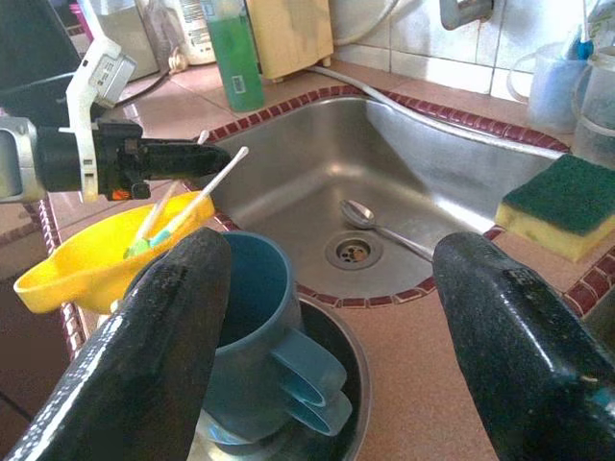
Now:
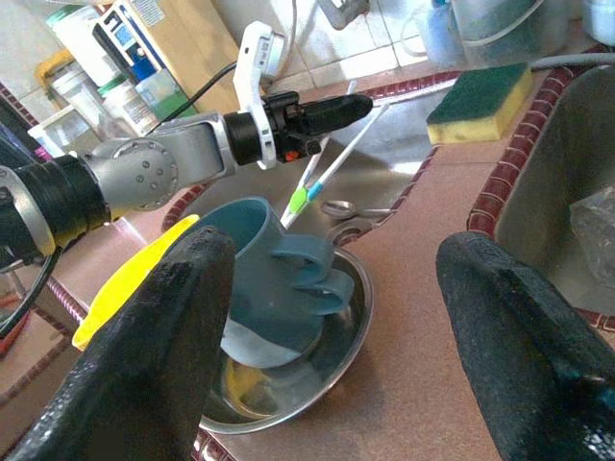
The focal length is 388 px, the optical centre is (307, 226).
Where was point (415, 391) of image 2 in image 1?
out of view
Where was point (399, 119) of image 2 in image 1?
[462, 154]
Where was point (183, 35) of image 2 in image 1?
out of view
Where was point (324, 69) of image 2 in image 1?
[407, 57]
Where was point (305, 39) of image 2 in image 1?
[403, 15]
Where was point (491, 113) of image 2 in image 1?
[582, 234]
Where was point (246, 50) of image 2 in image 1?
moved
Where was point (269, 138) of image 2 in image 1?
moved
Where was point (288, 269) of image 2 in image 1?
[282, 370]
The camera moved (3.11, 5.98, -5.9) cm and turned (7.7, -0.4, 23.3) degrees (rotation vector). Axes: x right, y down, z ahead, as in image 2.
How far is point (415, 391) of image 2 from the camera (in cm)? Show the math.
Match in image 1: out of view, so can't triangulate
Depth by eye ≈ 20.5 cm
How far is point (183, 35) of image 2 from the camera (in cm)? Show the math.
Match in image 1: out of view, so can't triangulate
Depth by eye ≈ 68.3 cm
